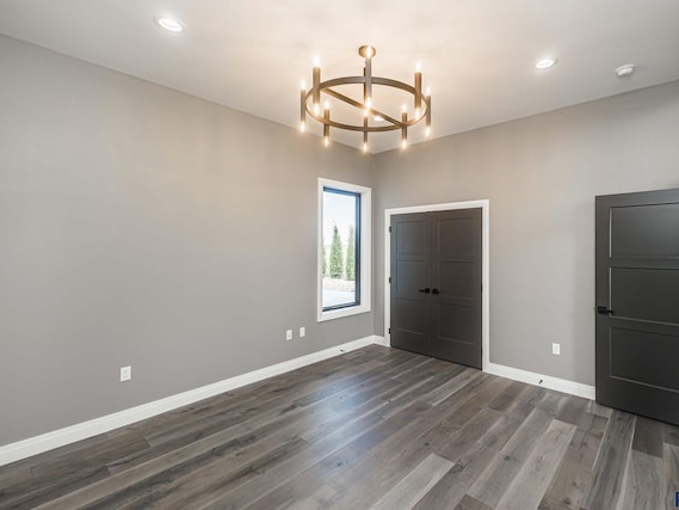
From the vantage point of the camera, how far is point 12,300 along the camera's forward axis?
257 cm

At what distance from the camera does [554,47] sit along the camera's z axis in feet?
8.59

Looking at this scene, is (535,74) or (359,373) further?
(359,373)

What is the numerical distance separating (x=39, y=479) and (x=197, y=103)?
3338 millimetres

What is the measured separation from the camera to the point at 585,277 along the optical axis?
355cm

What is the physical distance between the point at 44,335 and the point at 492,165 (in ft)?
15.7

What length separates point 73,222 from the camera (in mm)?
2820

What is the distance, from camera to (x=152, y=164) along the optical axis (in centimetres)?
323

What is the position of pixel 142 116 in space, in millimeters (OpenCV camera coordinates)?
(-1802, -1270, 3180)

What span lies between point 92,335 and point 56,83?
2.04 m

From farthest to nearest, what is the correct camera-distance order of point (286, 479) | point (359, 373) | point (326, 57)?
point (359, 373)
point (326, 57)
point (286, 479)

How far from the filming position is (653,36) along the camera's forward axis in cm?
247

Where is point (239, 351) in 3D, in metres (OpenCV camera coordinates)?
(-1.12, 1.09, 3.88)

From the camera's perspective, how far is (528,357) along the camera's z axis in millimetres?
3964

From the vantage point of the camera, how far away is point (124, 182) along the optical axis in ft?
10.1

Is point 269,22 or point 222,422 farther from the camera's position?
point 222,422

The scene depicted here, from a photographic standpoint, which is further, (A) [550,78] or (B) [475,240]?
(B) [475,240]

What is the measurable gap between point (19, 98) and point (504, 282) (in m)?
4.90

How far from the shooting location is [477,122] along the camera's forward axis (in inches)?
164

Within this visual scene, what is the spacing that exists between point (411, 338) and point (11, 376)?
4326mm

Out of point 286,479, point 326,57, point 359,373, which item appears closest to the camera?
point 286,479

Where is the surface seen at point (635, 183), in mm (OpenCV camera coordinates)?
(2870, -694, 3261)

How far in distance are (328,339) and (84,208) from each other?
3.21m
